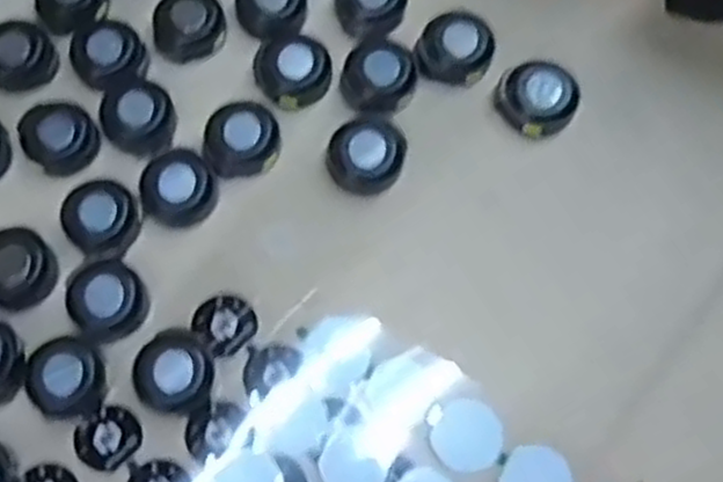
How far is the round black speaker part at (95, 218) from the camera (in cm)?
32.5
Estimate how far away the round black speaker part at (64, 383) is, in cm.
30.9
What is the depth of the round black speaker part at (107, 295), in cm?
31.5
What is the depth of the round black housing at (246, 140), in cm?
33.4
